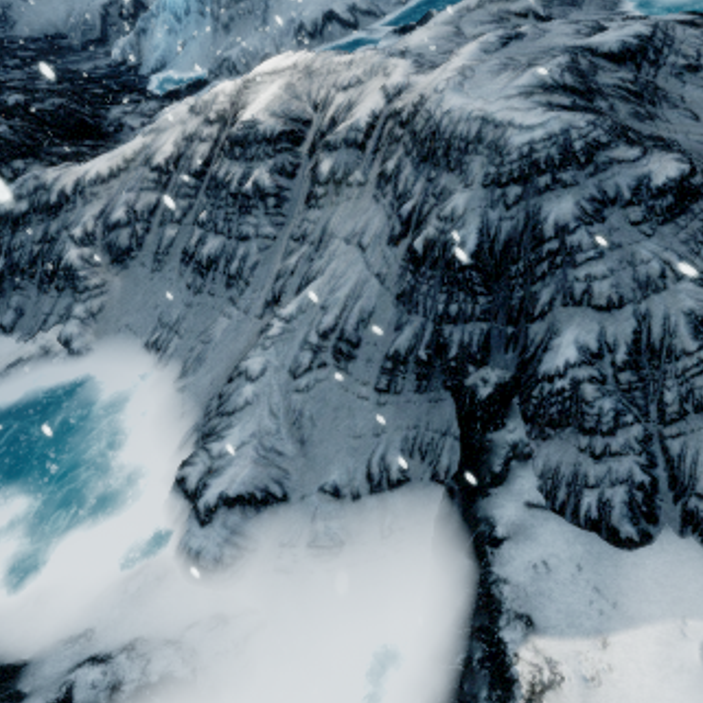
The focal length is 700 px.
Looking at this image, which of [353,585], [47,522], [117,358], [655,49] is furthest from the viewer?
[117,358]

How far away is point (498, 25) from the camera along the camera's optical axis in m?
9.35

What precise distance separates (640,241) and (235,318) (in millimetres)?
4097

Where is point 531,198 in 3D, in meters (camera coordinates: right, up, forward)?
(1.30, 1.10, 4.81)

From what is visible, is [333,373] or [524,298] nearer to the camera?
[524,298]

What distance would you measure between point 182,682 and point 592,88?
533cm

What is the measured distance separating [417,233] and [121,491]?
358 centimetres

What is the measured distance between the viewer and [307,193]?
23.9ft

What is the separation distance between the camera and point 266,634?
4777 mm

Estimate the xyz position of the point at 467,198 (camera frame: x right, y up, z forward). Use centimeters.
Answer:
(90, 117, 516)

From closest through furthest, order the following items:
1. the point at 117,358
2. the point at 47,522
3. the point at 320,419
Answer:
1. the point at 320,419
2. the point at 47,522
3. the point at 117,358

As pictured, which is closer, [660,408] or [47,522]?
[660,408]

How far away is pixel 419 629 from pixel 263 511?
1.55m

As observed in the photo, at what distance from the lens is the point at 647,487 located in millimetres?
3877

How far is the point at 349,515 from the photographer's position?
4.99m

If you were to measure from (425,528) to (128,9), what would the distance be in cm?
2579

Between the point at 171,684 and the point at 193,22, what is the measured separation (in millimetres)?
17839

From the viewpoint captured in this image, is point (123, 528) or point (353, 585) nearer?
point (353, 585)

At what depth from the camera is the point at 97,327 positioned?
8.80 m

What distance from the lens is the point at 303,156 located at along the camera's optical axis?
7.68 meters

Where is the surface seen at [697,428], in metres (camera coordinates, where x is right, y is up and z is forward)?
(2.01, -0.44, 3.86)

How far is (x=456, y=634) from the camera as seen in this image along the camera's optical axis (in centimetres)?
404

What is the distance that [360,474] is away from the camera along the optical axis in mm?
5098
